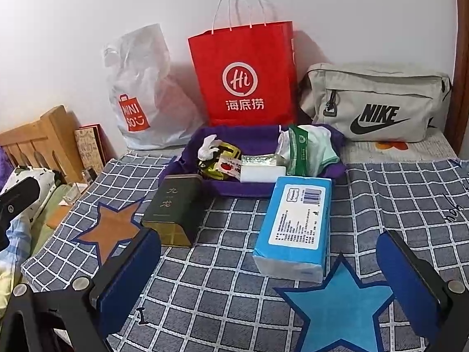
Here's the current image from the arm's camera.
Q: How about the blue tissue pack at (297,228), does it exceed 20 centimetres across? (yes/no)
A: No
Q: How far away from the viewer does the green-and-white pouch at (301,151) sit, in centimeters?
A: 47.9 centimetres
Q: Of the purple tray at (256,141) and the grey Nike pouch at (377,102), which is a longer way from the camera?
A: The purple tray
